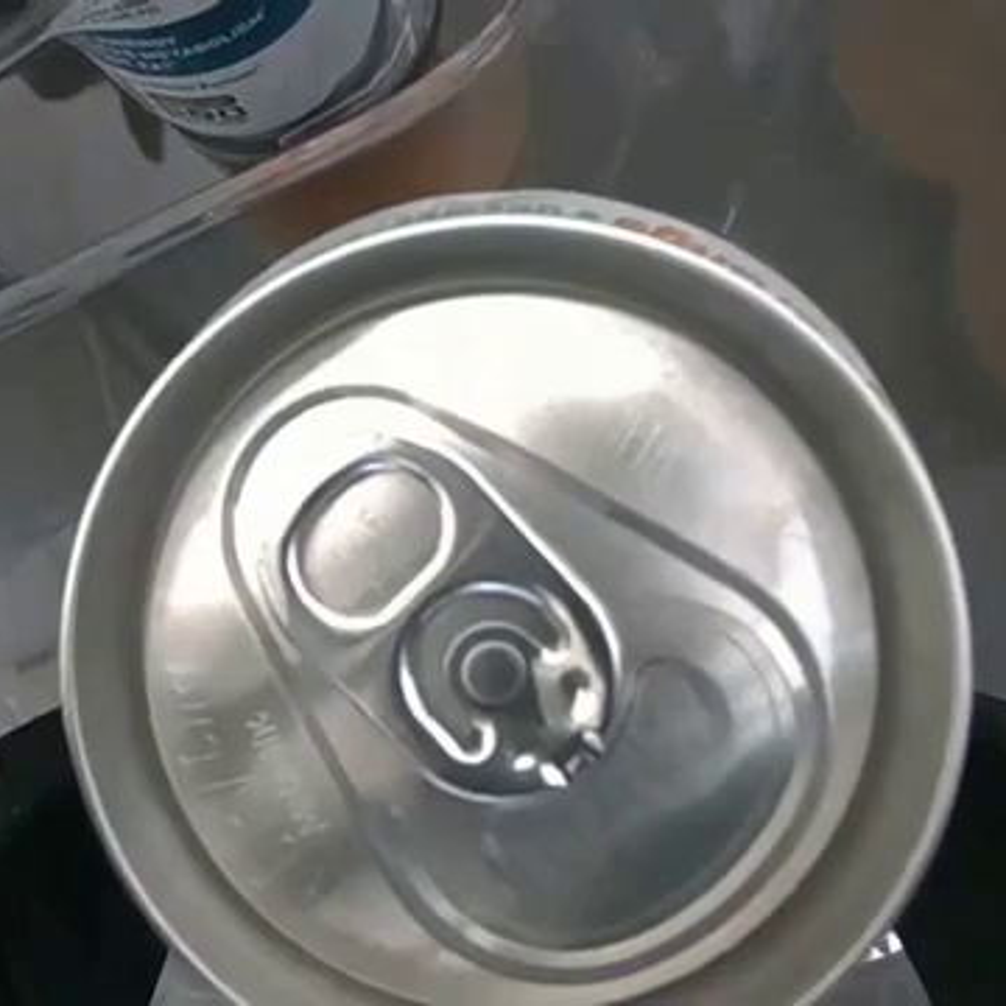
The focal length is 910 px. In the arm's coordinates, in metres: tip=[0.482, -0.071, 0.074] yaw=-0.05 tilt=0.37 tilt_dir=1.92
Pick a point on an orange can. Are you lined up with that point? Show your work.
Orange can: at (504, 604)
Going straight down, the gripper lands at: (527, 661)
Offset right in the picture ≈ 0.000 m
Offset up in the picture ≈ 0.012 m
Picture right, in the arm's axes = (cos(yaw), sin(yaw)) = (cos(-0.05), sin(-0.05)) = (0.999, -0.050)
Picture up, in the arm's axes = (-sin(yaw), cos(yaw)) = (0.050, 0.999)
Move = offset right × picture right + offset up × picture up = 0.000 × (0.999, -0.050) + 0.012 × (0.050, 0.999) = (0.001, 0.012) m
Target = tip + move = (0.482, -0.071) + (0.001, 0.012) = (0.483, -0.059) m
Length of the move = √(0.001² + 0.012²) = 0.012 m
Lined up (within 0.02 m)? 0.012 < 0.02, so yes
